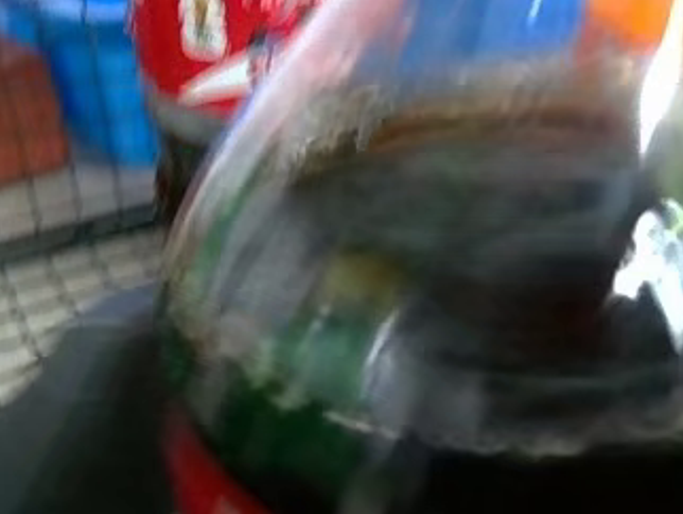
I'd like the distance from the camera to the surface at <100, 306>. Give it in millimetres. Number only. 85
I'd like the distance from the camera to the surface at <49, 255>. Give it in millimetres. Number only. 260
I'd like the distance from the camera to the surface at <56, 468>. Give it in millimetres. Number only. 65
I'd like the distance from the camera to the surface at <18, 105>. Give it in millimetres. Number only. 278
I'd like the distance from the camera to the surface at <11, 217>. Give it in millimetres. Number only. 271
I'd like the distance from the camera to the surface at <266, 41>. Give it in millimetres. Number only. 177
